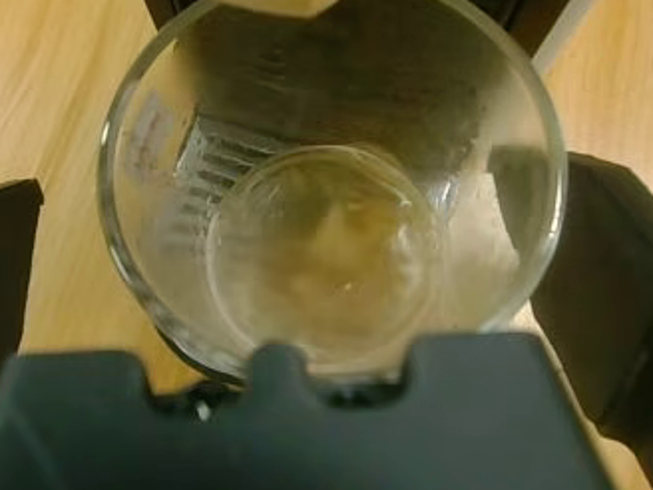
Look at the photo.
Quick one: depth of the surface at (652,357)? 8.5 centimetres
The surface at (150,26) from the surface at (652,357), distance? 20.4 centimetres
Tell me the distance between the surface at (562,457) and the surface at (106,283). 17.3 centimetres
For this image, determine the depth of the surface at (106,283). 19.7 centimetres
How far off is the surface at (74,80) from whoever took this picture? 21.7 centimetres
How far is the surface at (20,6) from where the picture was taken? 22.5 centimetres
